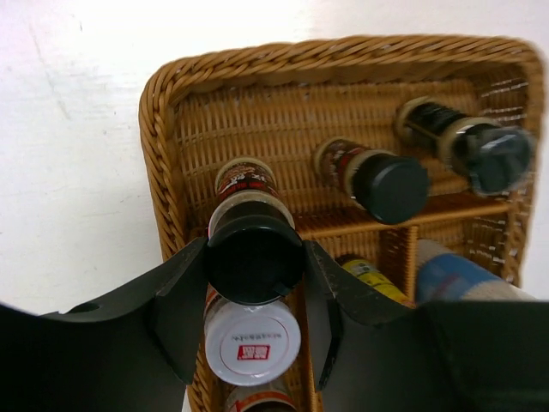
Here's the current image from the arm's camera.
Camera-to-point at (x=85, y=148) range?
10 in.
Is the point at (x=53, y=138) set back farther from the camera than the point at (x=329, y=351)?
Yes.
Report the depth value at the point at (x=66, y=89).
10 in.
Camera-to-point at (x=97, y=128) range?
10 in.
The point at (x=355, y=49) closer than 20 in to the lens?
Yes.
So how far away from us is the point at (x=298, y=27) in this picture?
10 in.
Give me the direct distance from the point at (x=97, y=128) to the point at (x=355, y=49).
8 in.
